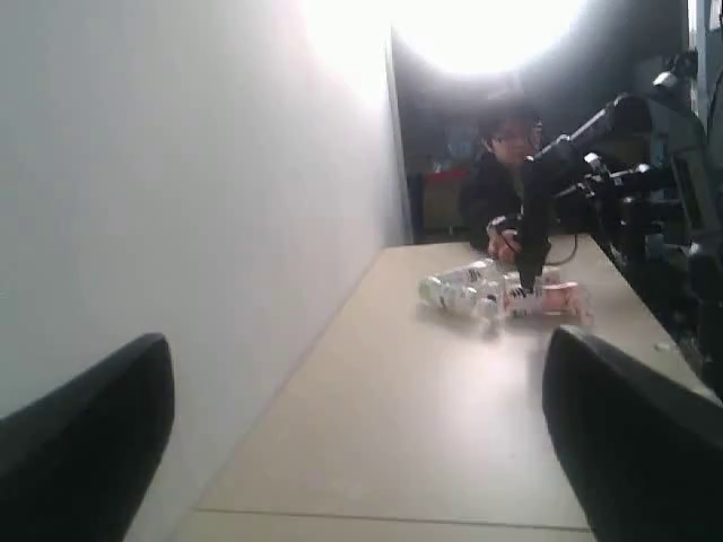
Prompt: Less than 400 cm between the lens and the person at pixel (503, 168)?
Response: Yes

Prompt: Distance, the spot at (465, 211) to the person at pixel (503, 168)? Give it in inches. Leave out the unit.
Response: 8.1

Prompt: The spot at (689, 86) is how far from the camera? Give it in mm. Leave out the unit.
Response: 1039

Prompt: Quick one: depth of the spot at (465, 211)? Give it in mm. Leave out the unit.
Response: 2010

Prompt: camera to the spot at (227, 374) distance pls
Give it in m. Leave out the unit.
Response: 0.831

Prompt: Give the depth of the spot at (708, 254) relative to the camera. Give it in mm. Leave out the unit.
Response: 844

